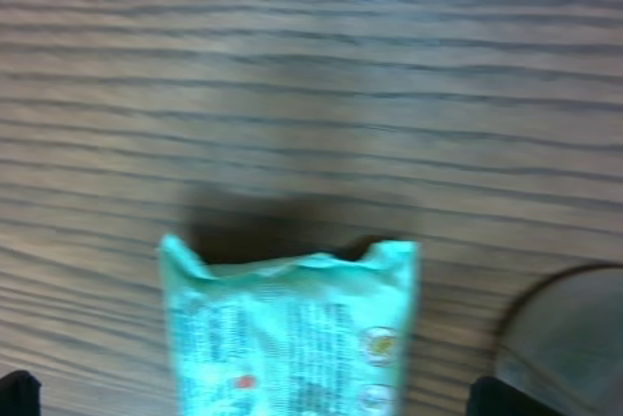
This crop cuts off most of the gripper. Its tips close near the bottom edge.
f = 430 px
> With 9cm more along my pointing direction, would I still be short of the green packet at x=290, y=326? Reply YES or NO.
NO
